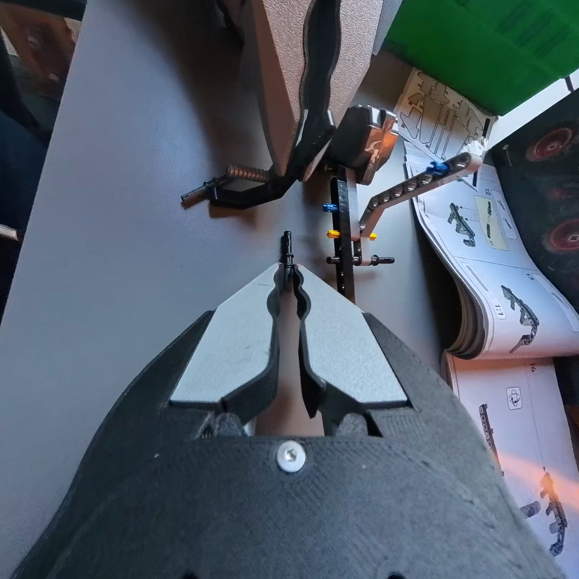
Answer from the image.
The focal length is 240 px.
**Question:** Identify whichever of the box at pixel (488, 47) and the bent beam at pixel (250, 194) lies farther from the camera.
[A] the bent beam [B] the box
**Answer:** B

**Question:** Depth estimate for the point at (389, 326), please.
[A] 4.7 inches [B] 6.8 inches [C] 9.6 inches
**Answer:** B

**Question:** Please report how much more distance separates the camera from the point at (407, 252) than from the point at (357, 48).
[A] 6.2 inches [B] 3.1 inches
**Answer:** B

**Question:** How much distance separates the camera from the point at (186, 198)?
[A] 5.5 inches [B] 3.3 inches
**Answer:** A

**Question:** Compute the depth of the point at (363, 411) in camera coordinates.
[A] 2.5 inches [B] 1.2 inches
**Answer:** A

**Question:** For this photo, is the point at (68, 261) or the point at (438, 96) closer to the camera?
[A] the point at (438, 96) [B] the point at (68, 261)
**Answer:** B

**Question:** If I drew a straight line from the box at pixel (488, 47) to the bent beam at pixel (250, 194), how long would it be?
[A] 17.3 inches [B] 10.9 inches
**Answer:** B

